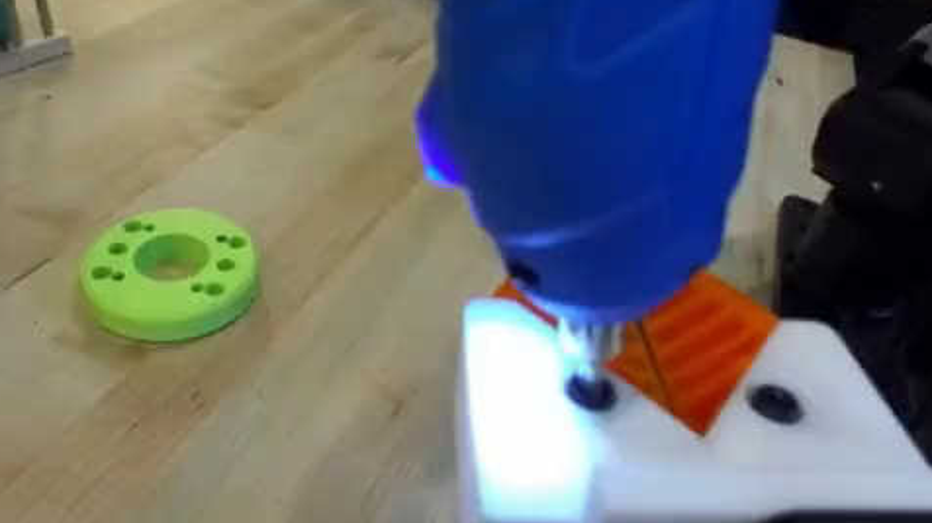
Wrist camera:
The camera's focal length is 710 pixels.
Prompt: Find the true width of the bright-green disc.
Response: 0.087 meters

